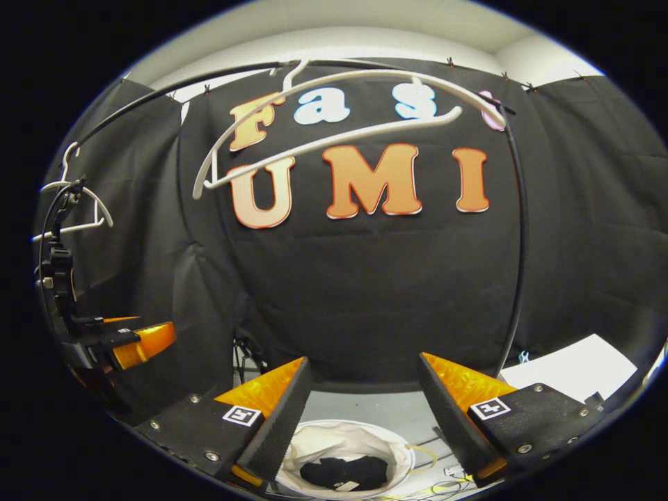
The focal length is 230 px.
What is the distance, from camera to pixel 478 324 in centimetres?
84.1

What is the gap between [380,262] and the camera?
87.0cm

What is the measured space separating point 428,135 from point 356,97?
1.195 feet

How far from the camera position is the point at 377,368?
3.240 ft

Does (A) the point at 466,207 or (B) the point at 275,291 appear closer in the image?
(A) the point at 466,207

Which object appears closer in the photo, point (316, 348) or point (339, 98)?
point (339, 98)

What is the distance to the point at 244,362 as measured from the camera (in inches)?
40.86

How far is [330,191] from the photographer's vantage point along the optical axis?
0.854 m

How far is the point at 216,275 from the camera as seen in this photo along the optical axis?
3.183 ft

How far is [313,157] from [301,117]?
226 mm

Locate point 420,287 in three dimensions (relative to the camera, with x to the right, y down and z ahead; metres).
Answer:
(0.353, 0.170, 0.855)

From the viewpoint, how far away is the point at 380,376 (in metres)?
1.003

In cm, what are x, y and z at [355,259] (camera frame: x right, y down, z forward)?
(8.7, 3.9, 88.7)

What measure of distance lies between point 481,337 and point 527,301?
33.6cm

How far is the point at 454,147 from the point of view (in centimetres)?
74.0

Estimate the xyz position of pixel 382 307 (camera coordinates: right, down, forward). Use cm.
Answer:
(20.2, 27.6, 90.1)

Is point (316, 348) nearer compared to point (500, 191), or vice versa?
point (500, 191)

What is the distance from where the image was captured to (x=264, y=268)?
96.2cm

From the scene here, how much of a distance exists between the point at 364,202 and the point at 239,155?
595 mm

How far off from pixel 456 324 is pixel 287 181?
1029 millimetres

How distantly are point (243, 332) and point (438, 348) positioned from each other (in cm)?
97.3
